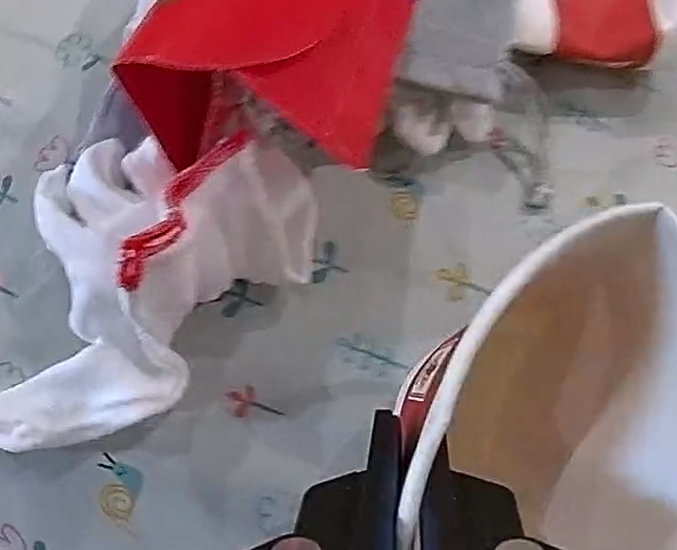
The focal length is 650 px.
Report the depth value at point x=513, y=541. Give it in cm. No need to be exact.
8 cm
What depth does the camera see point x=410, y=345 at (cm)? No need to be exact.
21 cm
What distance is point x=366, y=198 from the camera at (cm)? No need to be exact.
22 cm
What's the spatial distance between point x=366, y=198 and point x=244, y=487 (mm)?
105 mm
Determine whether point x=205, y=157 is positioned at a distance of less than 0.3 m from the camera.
yes
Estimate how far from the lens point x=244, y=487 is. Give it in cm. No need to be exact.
18 cm
